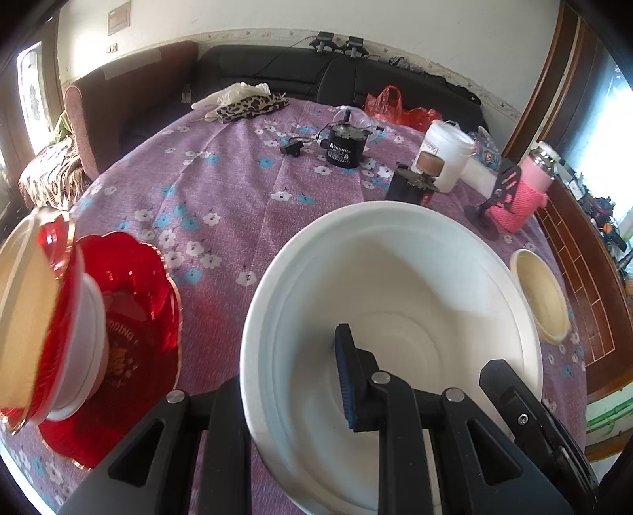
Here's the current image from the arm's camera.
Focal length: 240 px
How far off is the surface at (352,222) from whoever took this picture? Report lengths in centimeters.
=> 11 centimeters, roughly.
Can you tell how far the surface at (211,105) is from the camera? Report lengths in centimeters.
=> Depth: 44 centimeters.
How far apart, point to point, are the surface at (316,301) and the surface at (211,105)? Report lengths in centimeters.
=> Best guess: 57 centimeters.
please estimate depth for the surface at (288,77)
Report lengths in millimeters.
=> Its depth is about 1049 millimeters.
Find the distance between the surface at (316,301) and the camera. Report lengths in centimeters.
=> Roughly 11 centimeters from the viewpoint.
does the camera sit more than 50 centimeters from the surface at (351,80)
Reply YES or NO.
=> YES.
